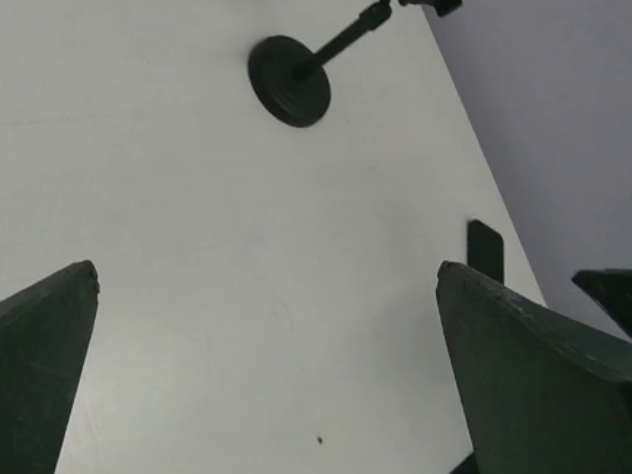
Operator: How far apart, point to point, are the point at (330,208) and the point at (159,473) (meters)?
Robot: 0.323
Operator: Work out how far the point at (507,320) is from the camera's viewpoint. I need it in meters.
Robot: 0.108
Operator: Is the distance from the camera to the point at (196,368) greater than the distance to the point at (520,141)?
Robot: no
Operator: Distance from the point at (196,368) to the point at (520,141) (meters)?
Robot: 0.655
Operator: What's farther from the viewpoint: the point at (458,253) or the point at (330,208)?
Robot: point at (458,253)
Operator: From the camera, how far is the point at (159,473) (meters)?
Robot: 0.429
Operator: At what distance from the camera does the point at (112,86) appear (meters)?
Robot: 0.493
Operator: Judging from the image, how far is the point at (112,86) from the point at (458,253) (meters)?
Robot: 0.491
